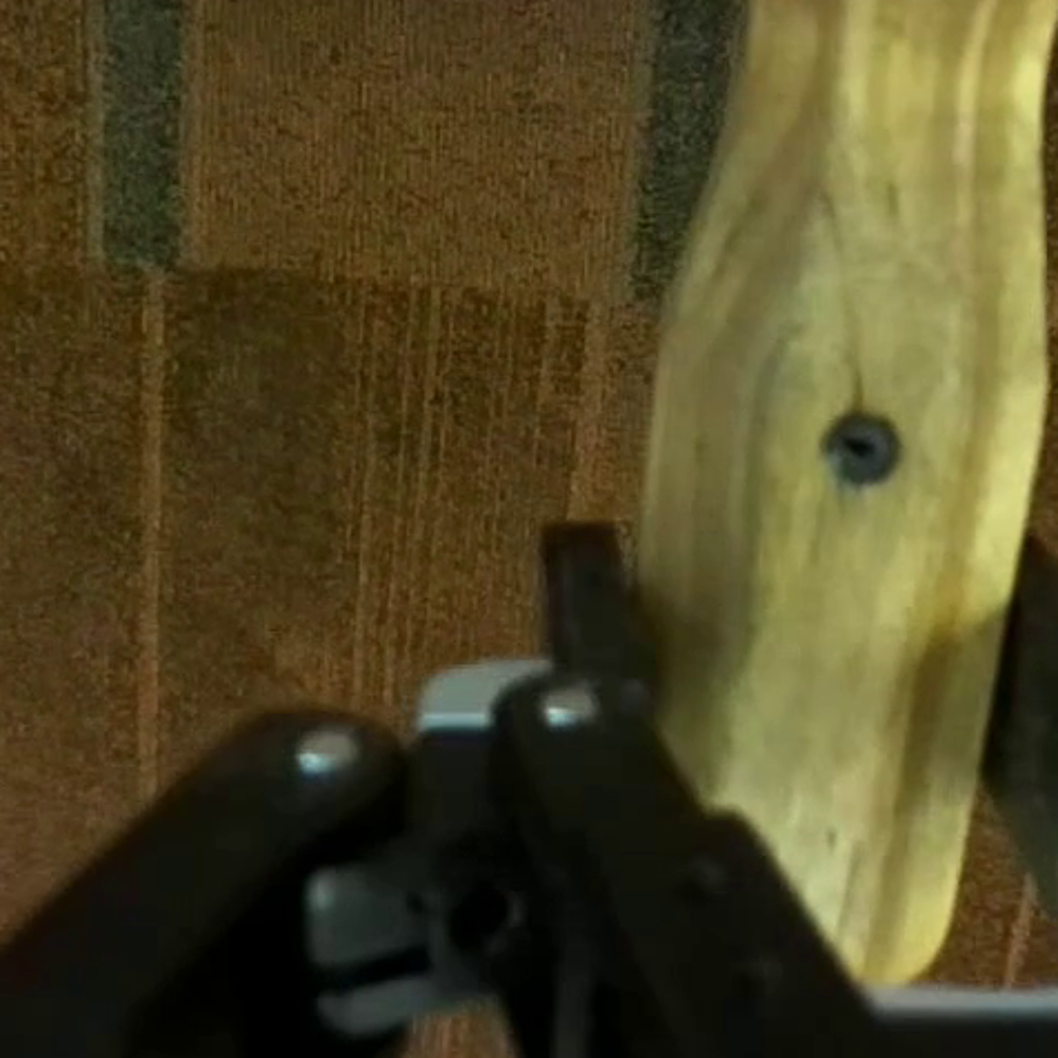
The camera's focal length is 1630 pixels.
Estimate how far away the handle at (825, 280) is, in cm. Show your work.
Real size ~ 3.1 cm
Endpoints: (682, 254), (1045, 321)
Size in the image = sqrt((1045 - 682)**2 + (321 - 254)**2) = 369 px
Depth = focal length * real size / size in the image = 1630 * 3.1 / 369 = 13.7 cm
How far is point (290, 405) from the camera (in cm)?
102.4
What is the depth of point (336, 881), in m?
0.11
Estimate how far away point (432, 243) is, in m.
0.99
